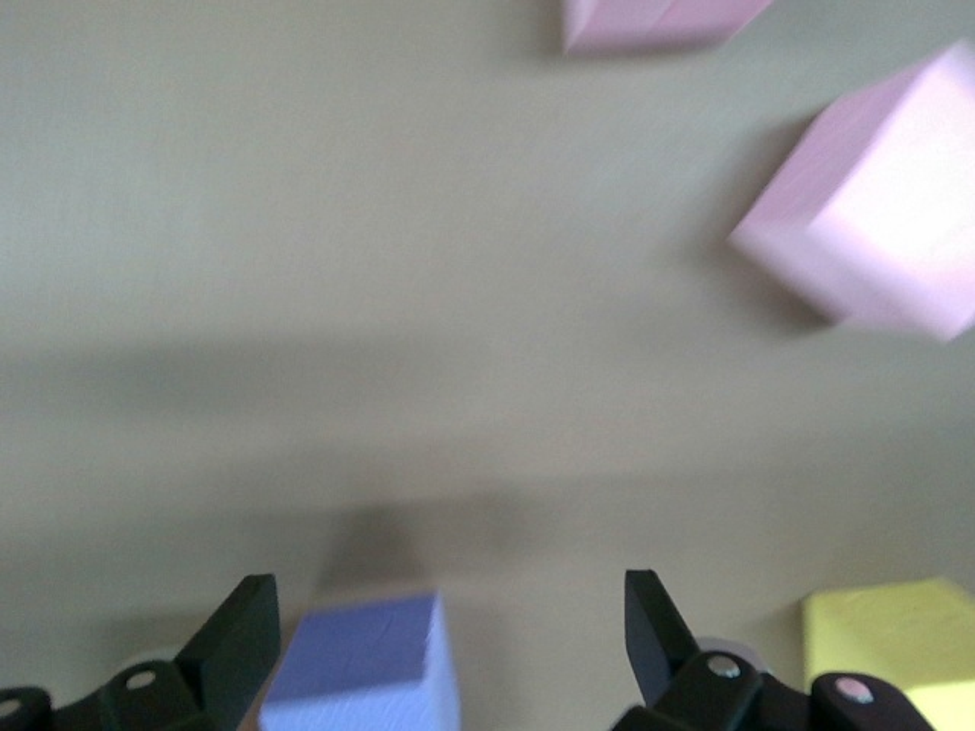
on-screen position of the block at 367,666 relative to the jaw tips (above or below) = below
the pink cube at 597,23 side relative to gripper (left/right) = right
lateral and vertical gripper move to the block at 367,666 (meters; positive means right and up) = (-0.033, -0.051)
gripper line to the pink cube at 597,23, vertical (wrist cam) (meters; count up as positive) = 0.177
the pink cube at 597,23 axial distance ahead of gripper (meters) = 0.067
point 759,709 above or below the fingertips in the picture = below
